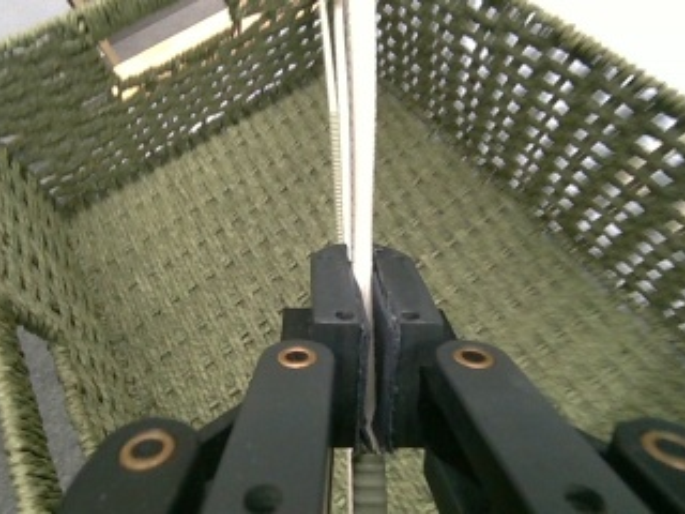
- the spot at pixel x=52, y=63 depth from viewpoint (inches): 9.7
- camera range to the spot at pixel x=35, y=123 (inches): 10.4
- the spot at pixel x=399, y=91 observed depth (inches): 13.1
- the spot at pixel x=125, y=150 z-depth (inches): 12.3
